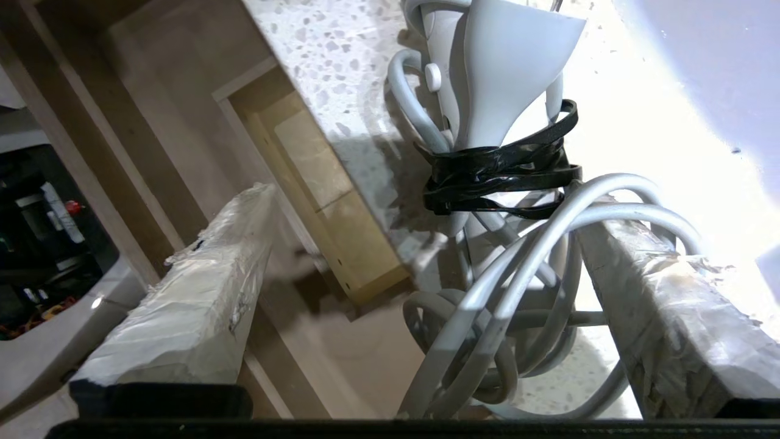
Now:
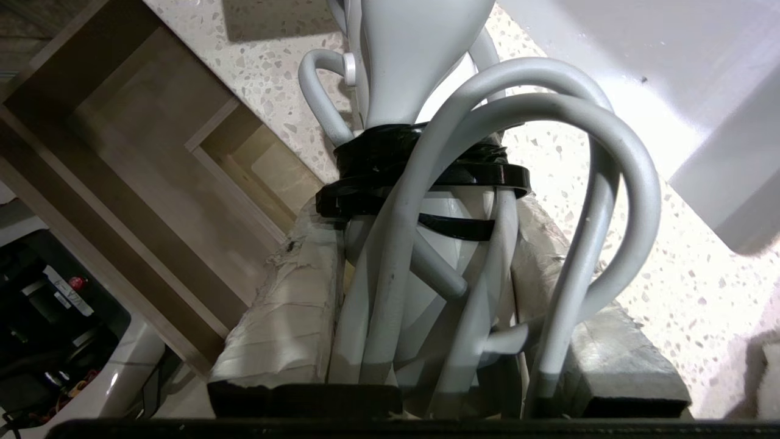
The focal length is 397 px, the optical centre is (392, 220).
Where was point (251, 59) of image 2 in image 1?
[315, 34]
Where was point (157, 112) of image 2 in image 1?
[191, 51]
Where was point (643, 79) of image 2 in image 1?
[736, 150]
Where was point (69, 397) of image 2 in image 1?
[42, 318]
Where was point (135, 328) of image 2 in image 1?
[121, 267]
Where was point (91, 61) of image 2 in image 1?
out of view
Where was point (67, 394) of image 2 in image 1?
[41, 315]
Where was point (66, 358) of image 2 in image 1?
[47, 279]
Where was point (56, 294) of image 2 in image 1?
[49, 213]
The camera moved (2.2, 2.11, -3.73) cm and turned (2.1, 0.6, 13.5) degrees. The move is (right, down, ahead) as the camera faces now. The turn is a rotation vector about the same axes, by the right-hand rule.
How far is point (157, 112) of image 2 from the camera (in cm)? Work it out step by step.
Match in image 1: (191, 51)
Lens distortion: small
With the camera's turn undone = (191, 51) rotated by (-2.1, -0.6, -13.5) degrees = (156, 118)
Shift in y = 118 - 112 = 6 px, too small to triangulate
Estimated depth ≈ 72.7 cm
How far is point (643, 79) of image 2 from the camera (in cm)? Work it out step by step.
Match in image 1: (736, 150)
Lens distortion: small
With the camera's turn undone = (736, 150) rotated by (-2.1, -0.6, -13.5) degrees = (702, 89)
Shift in x = 702 - 643 = 59 px
Pixels from centre = 702 - 392 = 310 px
Depth = (focal length × move right - pixels from centre × move ahead) / shift = (397 × 2.2 - 310 × (-3.73)) / 59 = (873.4 - (-1156.3)) / 59 = 2029.7 / 59 = 34.4 cm
